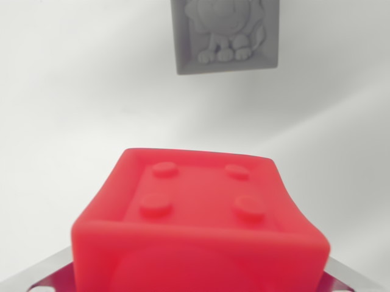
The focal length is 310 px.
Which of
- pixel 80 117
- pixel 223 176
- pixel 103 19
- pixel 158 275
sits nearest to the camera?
pixel 158 275

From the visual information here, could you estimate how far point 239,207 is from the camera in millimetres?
73

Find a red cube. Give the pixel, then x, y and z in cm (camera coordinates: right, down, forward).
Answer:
(198, 225), at (0.0, 1.7, 6.9)

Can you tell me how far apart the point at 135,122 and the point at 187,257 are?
0.171 metres

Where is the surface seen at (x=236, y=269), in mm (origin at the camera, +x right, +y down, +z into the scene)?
(8, 27, 69)

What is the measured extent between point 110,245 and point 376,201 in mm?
241

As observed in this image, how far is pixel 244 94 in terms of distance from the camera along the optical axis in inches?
8.68

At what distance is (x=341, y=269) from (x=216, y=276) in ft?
0.128

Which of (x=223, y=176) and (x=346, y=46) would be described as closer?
(x=223, y=176)

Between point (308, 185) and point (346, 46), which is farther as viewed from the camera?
point (308, 185)

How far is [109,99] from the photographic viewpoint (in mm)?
222

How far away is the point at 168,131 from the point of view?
0.751 ft

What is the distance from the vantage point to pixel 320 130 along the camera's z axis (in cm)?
22.8

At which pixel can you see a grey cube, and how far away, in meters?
[226,35], 0.161 meters

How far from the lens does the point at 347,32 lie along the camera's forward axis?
0.682 ft

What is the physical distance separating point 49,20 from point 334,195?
0.243m

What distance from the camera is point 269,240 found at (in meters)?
0.067

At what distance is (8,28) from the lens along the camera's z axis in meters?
0.208

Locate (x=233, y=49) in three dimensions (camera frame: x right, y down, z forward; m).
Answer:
(0.018, -0.051, 0.163)
